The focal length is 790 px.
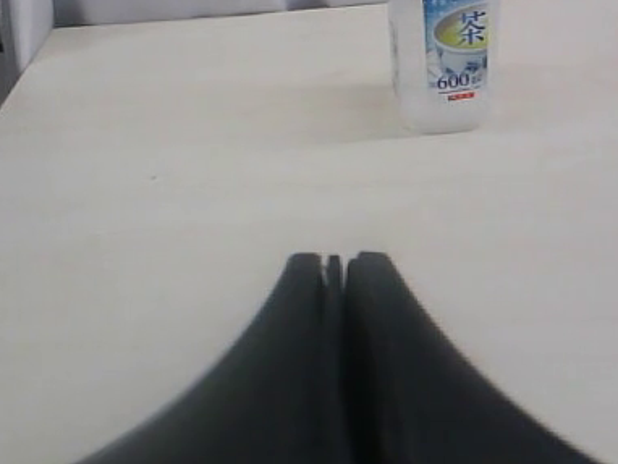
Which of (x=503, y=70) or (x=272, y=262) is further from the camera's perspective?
(x=503, y=70)

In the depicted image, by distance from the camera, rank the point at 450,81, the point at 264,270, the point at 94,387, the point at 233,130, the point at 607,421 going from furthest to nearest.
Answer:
the point at 233,130
the point at 450,81
the point at 264,270
the point at 94,387
the point at 607,421

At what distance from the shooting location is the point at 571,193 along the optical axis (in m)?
0.436

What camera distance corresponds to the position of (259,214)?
451mm

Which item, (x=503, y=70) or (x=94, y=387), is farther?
(x=503, y=70)

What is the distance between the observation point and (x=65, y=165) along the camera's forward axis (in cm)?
51.2

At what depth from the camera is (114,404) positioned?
1.181 feet

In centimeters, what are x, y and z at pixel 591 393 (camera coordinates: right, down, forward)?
(11.6, 6.6, 33.5)

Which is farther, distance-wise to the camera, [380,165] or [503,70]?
[503,70]

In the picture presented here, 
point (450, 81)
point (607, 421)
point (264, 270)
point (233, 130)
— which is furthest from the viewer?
point (233, 130)

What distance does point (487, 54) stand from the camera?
0.461 meters

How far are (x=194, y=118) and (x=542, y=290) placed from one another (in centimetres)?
26.8

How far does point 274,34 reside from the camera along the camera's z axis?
63.1 cm

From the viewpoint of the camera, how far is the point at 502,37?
588 mm

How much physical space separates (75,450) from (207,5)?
0.421m

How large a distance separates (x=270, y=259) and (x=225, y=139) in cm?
12.5

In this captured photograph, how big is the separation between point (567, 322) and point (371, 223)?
0.117m

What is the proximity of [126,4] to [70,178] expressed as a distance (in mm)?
229

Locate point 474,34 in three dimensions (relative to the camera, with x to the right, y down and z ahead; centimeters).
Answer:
(9.6, -11.4, 44.9)

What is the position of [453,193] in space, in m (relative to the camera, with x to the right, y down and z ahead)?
(0.082, -0.022, 0.447)

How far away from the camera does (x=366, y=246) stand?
421 millimetres

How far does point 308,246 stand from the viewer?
426mm

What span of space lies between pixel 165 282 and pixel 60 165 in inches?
5.68
